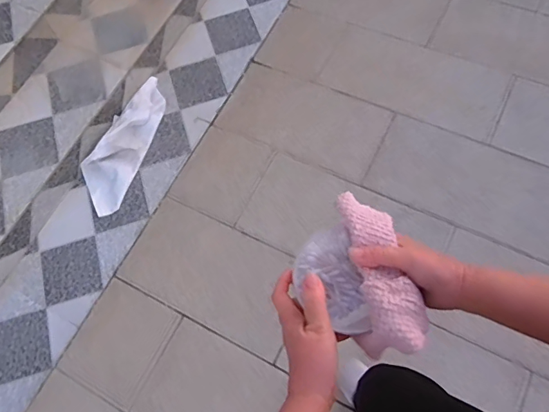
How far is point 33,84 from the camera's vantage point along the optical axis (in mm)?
1473

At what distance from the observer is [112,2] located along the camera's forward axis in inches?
62.76

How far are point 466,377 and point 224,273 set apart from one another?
699 millimetres

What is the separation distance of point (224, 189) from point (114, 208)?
35.7 cm

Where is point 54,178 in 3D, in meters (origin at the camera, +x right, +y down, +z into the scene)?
(-0.688, -0.085, 1.344)

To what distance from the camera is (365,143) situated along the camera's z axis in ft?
4.76

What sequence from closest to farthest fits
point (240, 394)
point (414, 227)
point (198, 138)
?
point (240, 394) → point (414, 227) → point (198, 138)

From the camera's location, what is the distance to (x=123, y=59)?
1.47m

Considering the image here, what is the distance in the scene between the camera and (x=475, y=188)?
1369 mm

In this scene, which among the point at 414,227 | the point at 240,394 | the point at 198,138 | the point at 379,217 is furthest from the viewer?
the point at 198,138

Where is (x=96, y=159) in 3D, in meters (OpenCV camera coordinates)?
(-0.586, -0.152, 1.427)

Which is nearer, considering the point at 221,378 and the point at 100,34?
the point at 221,378

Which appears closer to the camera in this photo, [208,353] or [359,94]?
[208,353]

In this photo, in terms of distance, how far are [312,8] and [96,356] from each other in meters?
1.42

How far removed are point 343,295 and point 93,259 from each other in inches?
42.38

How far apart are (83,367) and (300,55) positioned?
1251 mm

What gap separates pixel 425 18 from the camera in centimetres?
163.2

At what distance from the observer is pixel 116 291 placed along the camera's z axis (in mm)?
1289

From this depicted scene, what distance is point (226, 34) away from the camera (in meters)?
1.66

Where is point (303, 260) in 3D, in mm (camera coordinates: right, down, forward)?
(30, 58, 475)

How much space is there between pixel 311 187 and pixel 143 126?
60.1 cm

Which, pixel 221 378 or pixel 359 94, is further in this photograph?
pixel 359 94

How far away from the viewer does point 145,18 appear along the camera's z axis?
60.90 inches
